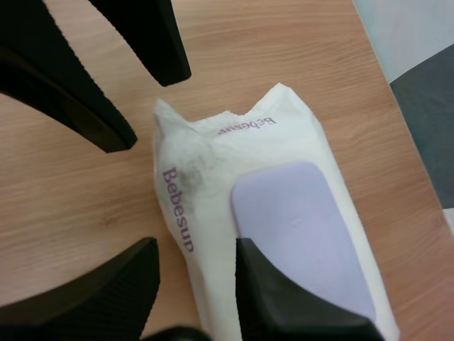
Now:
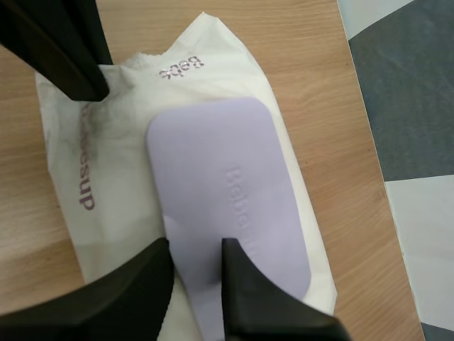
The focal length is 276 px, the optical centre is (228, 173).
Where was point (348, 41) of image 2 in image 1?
[389, 84]
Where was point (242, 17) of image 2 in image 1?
[295, 78]
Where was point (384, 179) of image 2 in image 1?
[442, 206]
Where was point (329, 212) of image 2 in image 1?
[388, 239]
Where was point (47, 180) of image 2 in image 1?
[159, 216]
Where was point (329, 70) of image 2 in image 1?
[374, 111]
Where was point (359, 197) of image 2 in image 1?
[417, 224]
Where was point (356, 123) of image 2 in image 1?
[406, 156]
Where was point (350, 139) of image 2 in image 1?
[401, 171]
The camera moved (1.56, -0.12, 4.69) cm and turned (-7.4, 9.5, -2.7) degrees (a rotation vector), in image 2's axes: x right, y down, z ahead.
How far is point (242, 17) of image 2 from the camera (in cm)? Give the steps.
Match in image 1: (295, 78)
Lens distortion: small
With the camera's turn undone = (295, 78) rotated by (7.4, -9.5, 2.7) degrees = (256, 42)
Parallax in y = 42 - 17 = 25 px
Pixels from centre = 42 - 173 = -131 px
Depth = (focal length * move down - pixels from centre * move ahead) / parallax = (276 * (-0.12) - (-131) * 4.69) / 25 = (-33.12 - (-614.39)) / 25 = 581.27 / 25 = 23.3 cm
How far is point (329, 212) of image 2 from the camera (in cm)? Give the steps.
Match in image 1: (388, 239)
Lens distortion: small
With the camera's turn undone = (388, 239) rotated by (7.4, -9.5, 2.7) degrees = (327, 204)
Parallax in y = 204 - 212 = -8 px, too small to triangulate
Depth: about 25.2 cm
